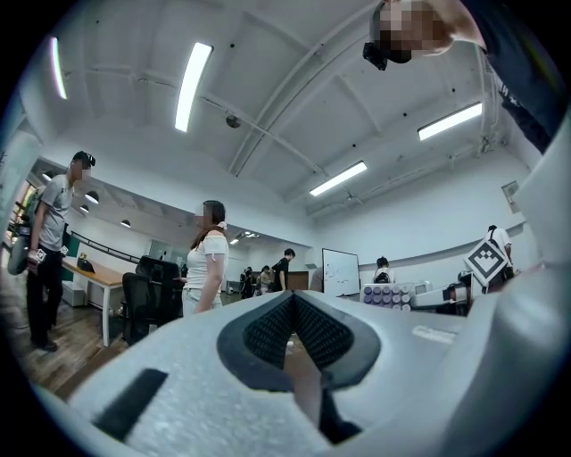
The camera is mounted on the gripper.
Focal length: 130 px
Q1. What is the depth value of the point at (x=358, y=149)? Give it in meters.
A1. 2.158 m.

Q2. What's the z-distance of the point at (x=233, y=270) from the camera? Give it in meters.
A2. 4.720 m.

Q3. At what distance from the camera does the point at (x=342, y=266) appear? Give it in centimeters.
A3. 256.4 cm.

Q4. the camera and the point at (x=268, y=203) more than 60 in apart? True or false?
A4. True.

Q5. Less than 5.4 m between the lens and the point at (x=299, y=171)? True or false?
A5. True.

